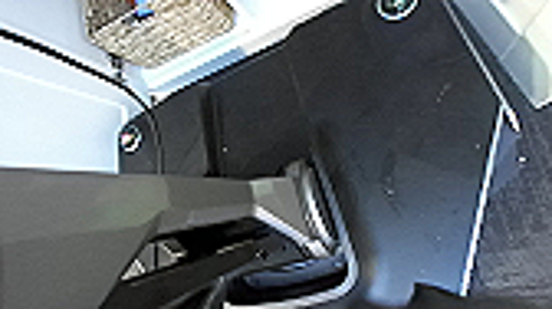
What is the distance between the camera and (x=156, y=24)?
2.188ft

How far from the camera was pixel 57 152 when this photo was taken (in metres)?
0.58

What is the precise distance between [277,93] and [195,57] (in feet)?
1.30

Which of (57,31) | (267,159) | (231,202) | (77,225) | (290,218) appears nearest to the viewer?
(77,225)

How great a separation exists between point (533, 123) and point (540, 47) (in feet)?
0.60

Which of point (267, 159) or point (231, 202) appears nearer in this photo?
point (231, 202)

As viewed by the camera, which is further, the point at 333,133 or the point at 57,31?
the point at 57,31

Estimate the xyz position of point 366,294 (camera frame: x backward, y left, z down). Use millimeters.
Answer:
(-355, -122, 170)

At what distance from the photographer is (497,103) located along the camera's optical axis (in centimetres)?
33.7

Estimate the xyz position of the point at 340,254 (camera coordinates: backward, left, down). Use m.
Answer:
(-0.398, -0.100, 0.136)

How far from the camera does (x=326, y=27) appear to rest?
0.46m

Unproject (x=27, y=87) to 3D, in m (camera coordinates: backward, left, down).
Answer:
(-0.551, 0.465, -0.136)

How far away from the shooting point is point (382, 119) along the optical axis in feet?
1.28

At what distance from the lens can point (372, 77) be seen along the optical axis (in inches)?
16.08

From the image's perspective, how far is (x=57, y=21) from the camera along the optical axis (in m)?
0.64

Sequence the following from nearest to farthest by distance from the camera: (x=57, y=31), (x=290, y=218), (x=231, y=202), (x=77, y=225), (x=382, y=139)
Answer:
(x=77, y=225), (x=231, y=202), (x=290, y=218), (x=382, y=139), (x=57, y=31)

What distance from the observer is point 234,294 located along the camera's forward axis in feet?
1.40

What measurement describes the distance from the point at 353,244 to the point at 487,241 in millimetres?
379

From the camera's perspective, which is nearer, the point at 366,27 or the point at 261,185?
the point at 261,185

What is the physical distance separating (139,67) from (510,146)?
882 mm

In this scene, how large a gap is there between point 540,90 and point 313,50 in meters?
0.38

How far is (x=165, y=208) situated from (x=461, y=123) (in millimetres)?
356

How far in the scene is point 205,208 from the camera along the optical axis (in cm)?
19.7
